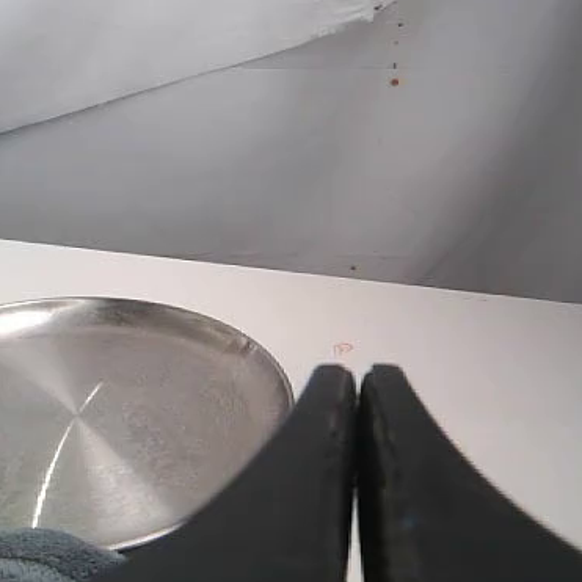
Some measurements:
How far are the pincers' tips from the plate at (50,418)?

approx. 40.0 centimeters

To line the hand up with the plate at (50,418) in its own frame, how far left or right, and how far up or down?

17.6 centimeters left and 18.8 centimeters down

